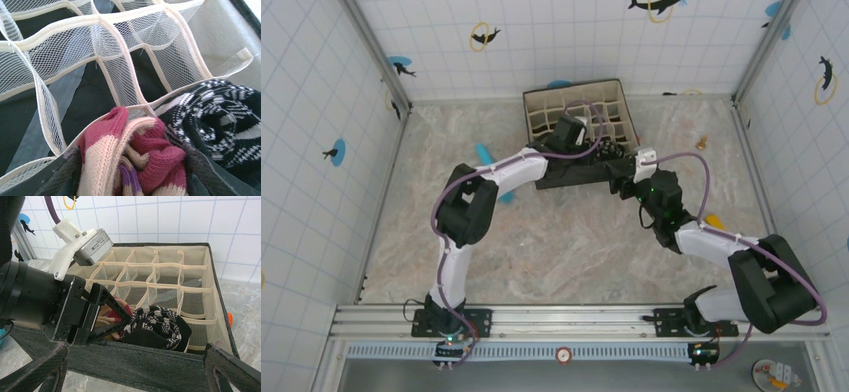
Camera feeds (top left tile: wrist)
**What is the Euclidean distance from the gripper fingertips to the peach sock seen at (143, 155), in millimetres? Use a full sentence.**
The peach sock seen at (143, 155) is located 12 millimetres from the end effector's fingertips.

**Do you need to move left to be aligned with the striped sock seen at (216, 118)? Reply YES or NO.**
NO.

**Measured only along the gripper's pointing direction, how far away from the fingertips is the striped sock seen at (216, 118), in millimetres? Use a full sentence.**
Along the gripper's pointing direction, the striped sock seen at (216, 118) lies ahead of the fingertips by 40 millimetres.

